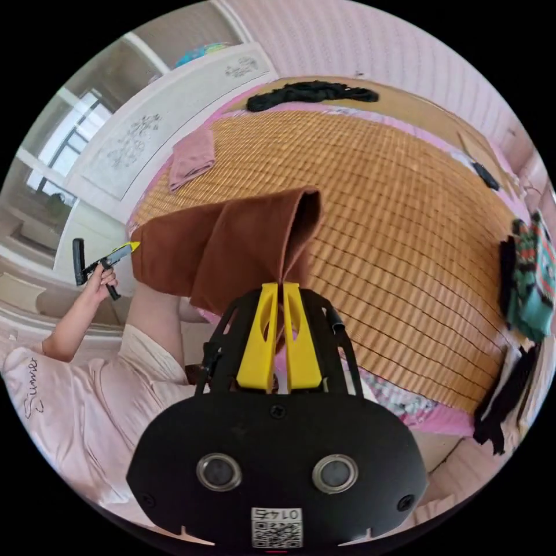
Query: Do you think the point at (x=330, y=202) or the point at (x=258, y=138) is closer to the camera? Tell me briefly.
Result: The point at (x=330, y=202), I think.
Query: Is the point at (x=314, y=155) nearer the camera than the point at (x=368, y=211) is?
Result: no
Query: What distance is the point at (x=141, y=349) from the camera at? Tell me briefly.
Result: Estimated at 30.1 cm.
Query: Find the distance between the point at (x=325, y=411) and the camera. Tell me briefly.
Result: Roughly 4.3 cm from the viewpoint.
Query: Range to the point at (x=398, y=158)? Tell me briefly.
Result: That's 31.9 cm.
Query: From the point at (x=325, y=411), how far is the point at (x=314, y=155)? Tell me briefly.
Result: That's roughly 55.9 cm.
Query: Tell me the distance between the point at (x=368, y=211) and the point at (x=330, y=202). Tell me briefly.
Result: The distance is about 9.0 cm.
